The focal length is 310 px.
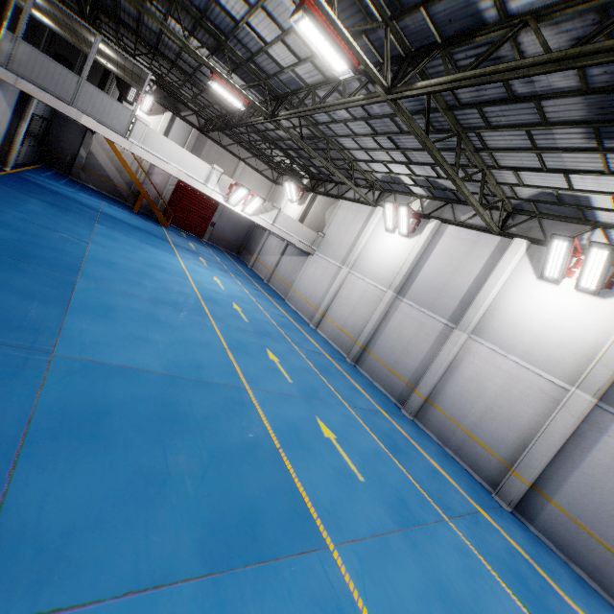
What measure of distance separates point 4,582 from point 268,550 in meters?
2.73

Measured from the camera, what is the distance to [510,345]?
10.7m

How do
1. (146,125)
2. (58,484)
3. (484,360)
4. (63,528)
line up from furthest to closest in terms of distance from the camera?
(146,125)
(484,360)
(58,484)
(63,528)

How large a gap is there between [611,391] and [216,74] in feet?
55.5

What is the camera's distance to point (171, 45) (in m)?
14.9

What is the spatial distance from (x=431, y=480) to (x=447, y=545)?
230cm

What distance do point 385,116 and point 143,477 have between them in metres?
12.1

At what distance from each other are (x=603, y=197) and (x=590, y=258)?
1722 mm

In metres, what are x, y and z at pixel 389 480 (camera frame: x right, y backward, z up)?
(1.96, -7.35, -4.15)

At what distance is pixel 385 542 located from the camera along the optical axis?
541cm

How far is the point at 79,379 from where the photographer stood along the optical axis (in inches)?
205

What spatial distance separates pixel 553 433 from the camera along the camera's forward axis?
29.4ft

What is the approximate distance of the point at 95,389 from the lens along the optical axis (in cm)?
519

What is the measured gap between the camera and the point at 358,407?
418 inches

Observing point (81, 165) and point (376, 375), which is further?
point (81, 165)

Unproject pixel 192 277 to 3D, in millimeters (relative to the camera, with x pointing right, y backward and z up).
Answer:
(-5552, -14867, 1417)

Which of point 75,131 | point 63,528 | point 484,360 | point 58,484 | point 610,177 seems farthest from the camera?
point 75,131

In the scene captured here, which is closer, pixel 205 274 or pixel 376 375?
pixel 376 375

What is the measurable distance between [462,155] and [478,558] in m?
11.2

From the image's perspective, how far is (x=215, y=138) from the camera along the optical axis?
26.2 m

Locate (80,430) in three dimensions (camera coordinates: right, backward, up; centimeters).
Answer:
(-321, -434, -174)

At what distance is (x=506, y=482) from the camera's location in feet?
30.8

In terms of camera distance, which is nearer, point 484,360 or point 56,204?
point 484,360
